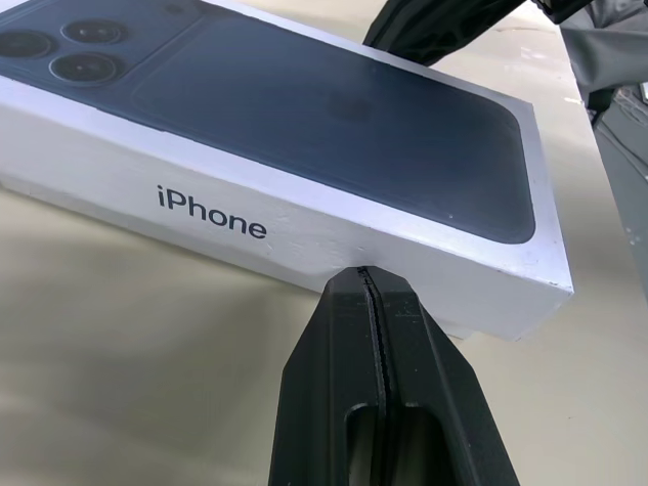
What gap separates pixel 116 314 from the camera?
114mm

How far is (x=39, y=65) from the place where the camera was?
101mm

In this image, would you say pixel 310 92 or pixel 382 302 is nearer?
pixel 382 302

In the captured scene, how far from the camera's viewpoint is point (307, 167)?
97mm

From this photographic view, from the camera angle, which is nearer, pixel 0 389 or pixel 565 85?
pixel 0 389

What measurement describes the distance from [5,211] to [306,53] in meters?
0.11

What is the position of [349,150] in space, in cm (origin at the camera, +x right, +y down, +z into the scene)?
(0.7, -2.4, 10.5)

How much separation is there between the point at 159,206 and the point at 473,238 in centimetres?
7.8

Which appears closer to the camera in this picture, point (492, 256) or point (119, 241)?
point (492, 256)

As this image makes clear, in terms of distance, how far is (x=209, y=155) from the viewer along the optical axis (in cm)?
9.2

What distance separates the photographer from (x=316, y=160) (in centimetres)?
9.9

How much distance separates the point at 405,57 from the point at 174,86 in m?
0.11

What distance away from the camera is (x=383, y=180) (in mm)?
100

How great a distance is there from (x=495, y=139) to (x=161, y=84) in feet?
0.34

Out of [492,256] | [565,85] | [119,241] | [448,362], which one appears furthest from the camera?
[565,85]

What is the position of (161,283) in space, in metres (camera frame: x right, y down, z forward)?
(-0.050, 0.013, 0.123)

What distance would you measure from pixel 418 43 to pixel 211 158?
11.7cm

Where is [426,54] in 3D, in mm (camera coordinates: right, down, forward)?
(44, -81, 171)

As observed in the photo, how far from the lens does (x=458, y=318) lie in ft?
0.35

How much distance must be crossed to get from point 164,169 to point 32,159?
0.04 meters

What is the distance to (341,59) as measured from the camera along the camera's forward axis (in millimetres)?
140

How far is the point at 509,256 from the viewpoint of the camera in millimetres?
94

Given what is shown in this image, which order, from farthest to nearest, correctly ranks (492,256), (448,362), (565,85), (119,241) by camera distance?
(565,85)
(119,241)
(492,256)
(448,362)
